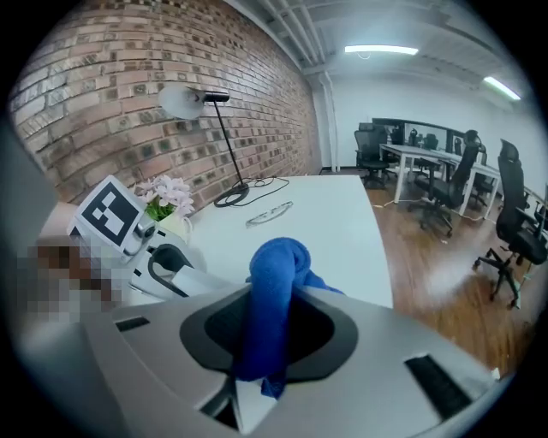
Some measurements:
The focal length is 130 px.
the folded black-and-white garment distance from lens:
Can't see any folded black-and-white garment.
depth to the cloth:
7.9 centimeters.
